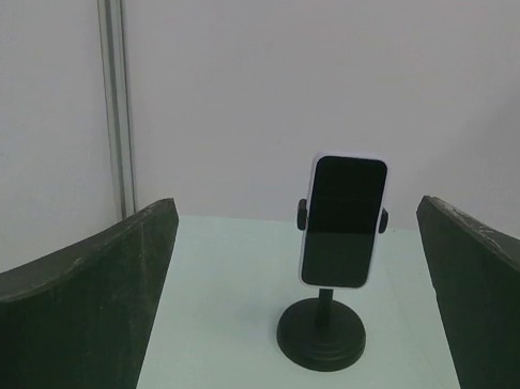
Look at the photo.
grip width for the black phone stand = 10.6 cm
depth at the black phone stand = 51.5 cm
